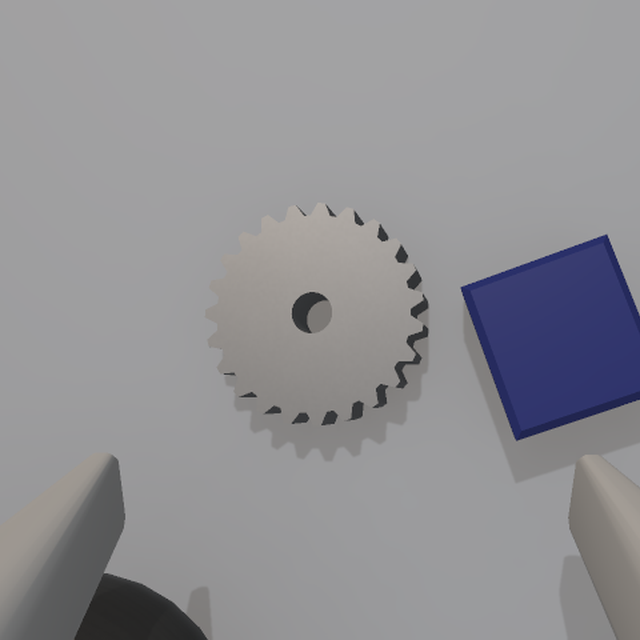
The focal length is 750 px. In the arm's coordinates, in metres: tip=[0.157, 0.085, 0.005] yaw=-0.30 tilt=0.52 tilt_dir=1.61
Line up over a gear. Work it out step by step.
Gear: pixel (283, 303)
Where the gripper would land: (383, 469)
Offset right in the image ≈ -0.015 m
Offset up in the image ≈ 0.029 m
Image right, in the arm's axes = (cos(yaw), sin(yaw)) = (cos(-0.30), sin(-0.30)) = (0.955, -0.296)
Image up, in the arm's axes = (-sin(yaw), cos(yaw)) = (0.296, 0.955)
Move = offset right × image right + offset up × image up = -0.015 × (0.955, -0.296) + 0.029 × (0.296, 0.955) = (-0.006, 0.032) m
Target = tip + move = (0.157, 0.085) + (-0.006, 0.032) = (0.151, 0.117) m
Distance to move = √((-0.006)² + 0.032²) = 0.033 m
Already lined up (within 0.02 m)? 0.033 ≥ 0.02, so no
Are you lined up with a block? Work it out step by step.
Block: pixel (563, 338)
Where the gripper would land: (383, 469)
Offset right in the image ≈ 0.031 m
Offset up in the image ≈ 0.022 m
Image right, in the arm's axes = (cos(yaw), sin(yaw)) = (cos(-0.30), sin(-0.30)) = (0.955, -0.296)
Image up, in the arm's axes = (-sin(yaw), cos(yaw)) = (0.296, 0.955)
Move = offset right × image right + offset up × image up = 0.031 × (0.955, -0.296) + 0.022 × (0.296, 0.955) = (0.036, 0.012) m
Target = tip + move = (0.157, 0.085) + (0.036, 0.012) = (0.193, 0.097) m
Distance to move = √(0.036² + 0.012²) = 0.038 m
Lined up (within 0.02 m)? 0.038 ≥ 0.02, so no
